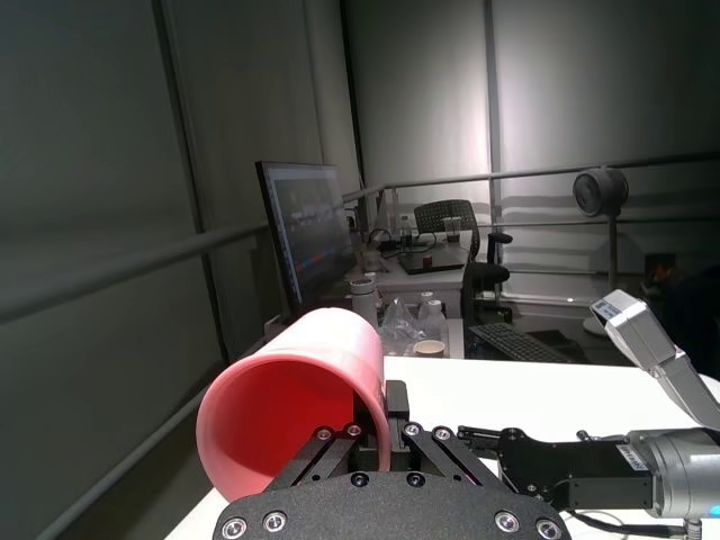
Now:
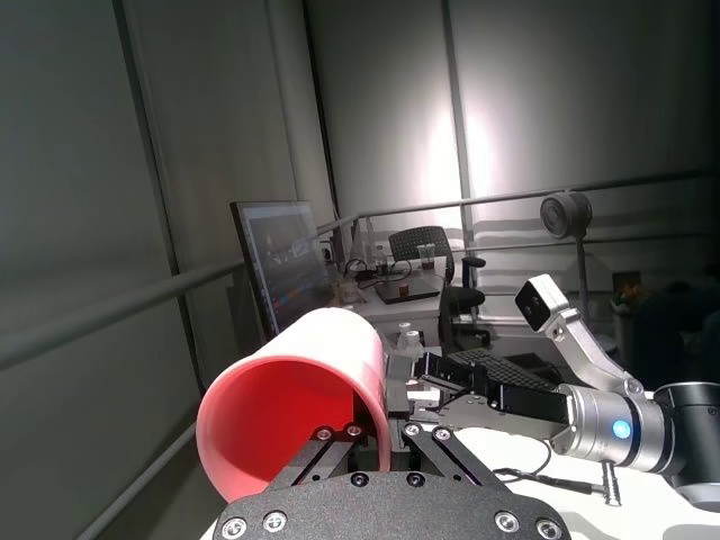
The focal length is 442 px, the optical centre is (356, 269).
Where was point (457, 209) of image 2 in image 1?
[486, 183]
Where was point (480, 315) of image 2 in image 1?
[504, 292]
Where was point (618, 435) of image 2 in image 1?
moved
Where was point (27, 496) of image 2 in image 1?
[57, 436]
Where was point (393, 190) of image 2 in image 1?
[421, 162]
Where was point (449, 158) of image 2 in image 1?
[480, 129]
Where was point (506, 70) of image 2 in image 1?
[547, 36]
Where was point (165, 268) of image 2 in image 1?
[189, 224]
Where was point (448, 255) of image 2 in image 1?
[474, 230]
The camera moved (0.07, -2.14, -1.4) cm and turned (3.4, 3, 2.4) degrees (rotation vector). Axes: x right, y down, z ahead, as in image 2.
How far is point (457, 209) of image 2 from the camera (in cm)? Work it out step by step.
In image 1: (486, 183)
Lens distortion: small
With the camera's turn undone = (486, 183) rotated by (-3.4, -3, -2.4) degrees = (457, 206)
Shift in y = 206 - 209 = -3 px, too small to triangulate
Depth by eye ~ 323.6 cm
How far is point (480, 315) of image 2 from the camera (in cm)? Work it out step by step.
In image 1: (504, 292)
Lens distortion: small
With the camera's turn undone = (504, 292) rotated by (-3.4, -3, -2.4) degrees = (481, 312)
Shift in y = 312 - 315 = -3 px, too small to triangulate
Depth by eye ~ 338.2 cm
